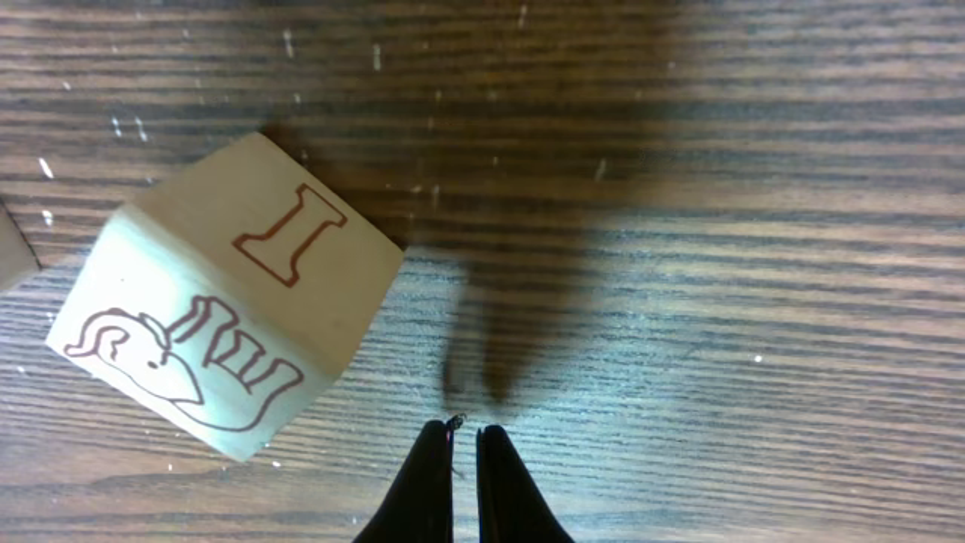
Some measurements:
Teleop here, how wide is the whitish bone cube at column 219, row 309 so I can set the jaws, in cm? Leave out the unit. 3.1
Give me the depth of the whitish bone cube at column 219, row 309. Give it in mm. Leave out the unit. 57
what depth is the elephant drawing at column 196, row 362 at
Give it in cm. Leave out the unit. 6.0
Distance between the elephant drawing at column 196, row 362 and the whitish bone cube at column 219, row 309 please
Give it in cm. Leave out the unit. 0.9
